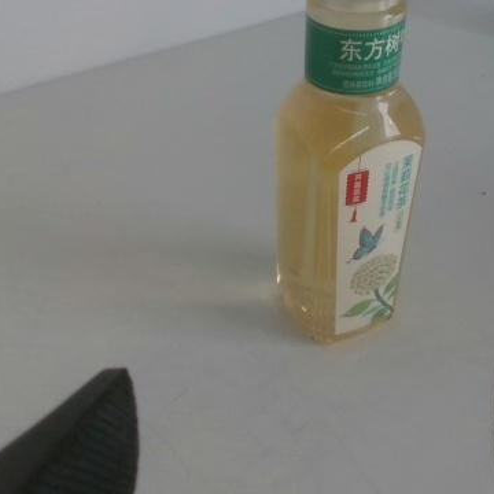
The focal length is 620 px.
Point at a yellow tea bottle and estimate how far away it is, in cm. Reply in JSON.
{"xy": [349, 128], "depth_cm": 24.9}
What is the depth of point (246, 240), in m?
0.41
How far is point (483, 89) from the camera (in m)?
0.57
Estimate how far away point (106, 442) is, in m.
0.10
